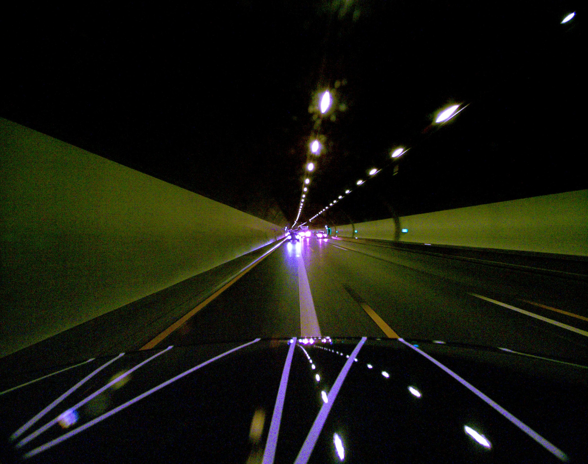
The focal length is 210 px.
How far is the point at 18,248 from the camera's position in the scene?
2.87 m

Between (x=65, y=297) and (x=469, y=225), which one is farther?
(x=469, y=225)

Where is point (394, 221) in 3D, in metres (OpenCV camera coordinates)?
(12.97, -1.63, 26.93)

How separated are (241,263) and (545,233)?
15877mm

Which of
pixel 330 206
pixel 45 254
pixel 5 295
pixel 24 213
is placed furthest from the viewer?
pixel 330 206

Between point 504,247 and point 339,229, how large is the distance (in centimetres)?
4878

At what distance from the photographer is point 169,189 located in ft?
19.9

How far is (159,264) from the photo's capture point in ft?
18.6

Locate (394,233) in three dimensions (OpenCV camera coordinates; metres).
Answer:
(13.11, -0.14, 27.34)

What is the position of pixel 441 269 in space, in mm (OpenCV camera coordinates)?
(6173, 1472, 8687)

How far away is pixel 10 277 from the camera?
2765 mm

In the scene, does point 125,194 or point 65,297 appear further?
point 125,194

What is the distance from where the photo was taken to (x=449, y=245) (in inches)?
678

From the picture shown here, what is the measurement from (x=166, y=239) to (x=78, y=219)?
97.8 inches

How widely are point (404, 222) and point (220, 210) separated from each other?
22.0m

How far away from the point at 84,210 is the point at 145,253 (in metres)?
1.75

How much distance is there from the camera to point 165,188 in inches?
232

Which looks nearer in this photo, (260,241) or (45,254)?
(45,254)

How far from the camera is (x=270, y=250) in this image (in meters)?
18.8

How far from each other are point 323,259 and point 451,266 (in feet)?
20.4

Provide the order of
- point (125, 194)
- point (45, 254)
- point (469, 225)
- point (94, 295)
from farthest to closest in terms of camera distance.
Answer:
point (469, 225) → point (125, 194) → point (94, 295) → point (45, 254)

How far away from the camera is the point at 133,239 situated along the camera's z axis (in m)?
4.91

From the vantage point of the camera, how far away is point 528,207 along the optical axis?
1133cm
